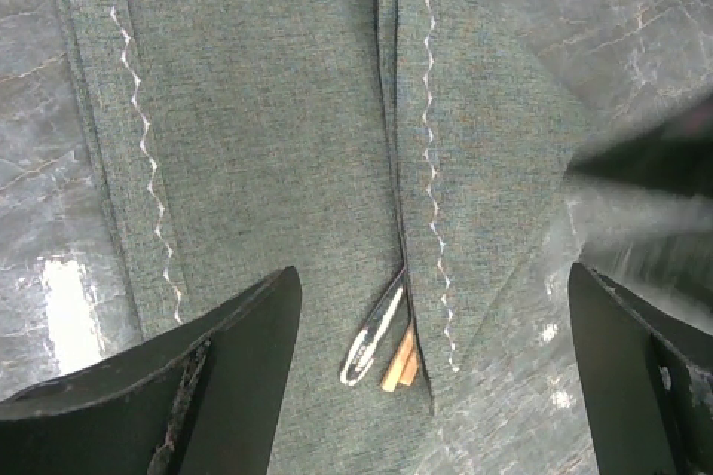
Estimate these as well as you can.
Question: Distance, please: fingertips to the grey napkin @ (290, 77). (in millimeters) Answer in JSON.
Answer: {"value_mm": 220}

